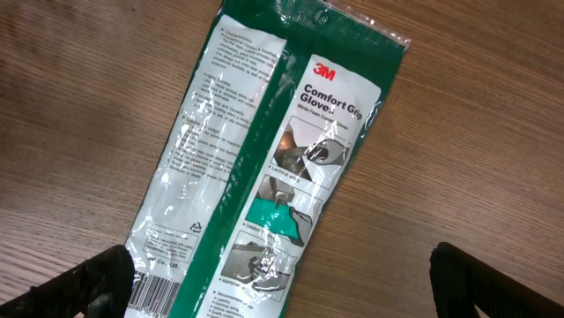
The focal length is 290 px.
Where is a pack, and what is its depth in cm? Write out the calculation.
Pixel: (300, 58)
Endpoints: (170, 133), (328, 201)
Span in pixels = sqrt((328 - 170)**2 + (201 - 133)**2) = 172 px
True span ~ 12.7 cm
Depth = focal length * true span / span in pixels = 290 * 12.7 / 172 = 21.4 cm
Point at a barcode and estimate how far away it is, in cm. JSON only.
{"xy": [155, 291], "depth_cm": 21.4}
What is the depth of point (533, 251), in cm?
25.4
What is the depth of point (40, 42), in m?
0.202
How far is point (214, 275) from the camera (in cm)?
21.7
